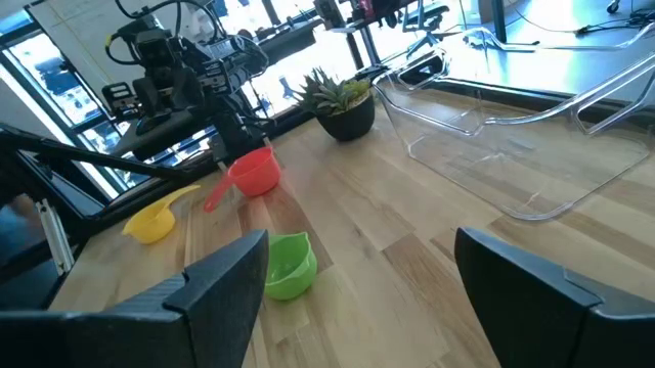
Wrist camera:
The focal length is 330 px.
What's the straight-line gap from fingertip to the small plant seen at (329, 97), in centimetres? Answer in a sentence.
The small plant seen at (329, 97) lies roughly 44.6 cm from the fingertips.
